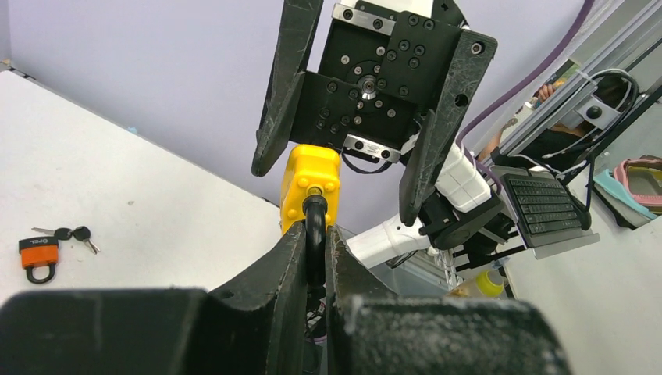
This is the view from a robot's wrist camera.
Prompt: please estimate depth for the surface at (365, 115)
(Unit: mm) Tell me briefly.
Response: Approximately 231mm.

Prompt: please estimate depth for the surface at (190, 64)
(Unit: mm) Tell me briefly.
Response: Approximately 715mm.

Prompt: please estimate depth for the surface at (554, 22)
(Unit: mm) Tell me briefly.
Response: Approximately 626mm.

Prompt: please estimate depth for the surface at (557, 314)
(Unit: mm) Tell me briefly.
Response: Approximately 2177mm.

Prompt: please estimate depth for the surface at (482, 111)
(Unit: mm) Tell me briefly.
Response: Approximately 739mm.

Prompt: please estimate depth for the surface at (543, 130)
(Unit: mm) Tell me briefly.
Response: Approximately 640mm.

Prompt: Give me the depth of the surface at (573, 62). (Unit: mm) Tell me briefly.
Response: About 648mm.

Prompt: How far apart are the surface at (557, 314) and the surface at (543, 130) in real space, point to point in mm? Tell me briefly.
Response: roughly 2090mm

